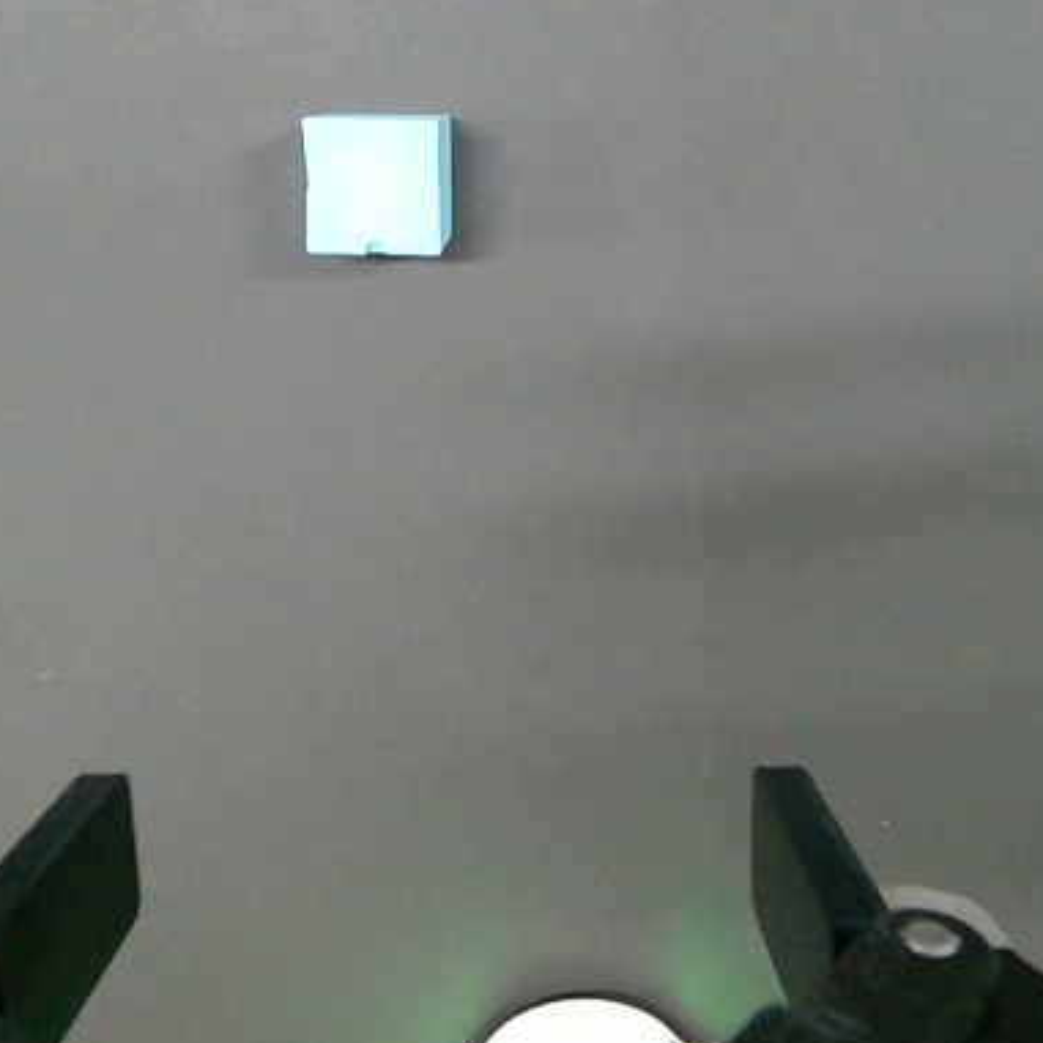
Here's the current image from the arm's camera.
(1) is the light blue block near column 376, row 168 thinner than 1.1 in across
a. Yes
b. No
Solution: b
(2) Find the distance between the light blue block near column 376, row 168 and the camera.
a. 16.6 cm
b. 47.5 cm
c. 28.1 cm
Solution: b
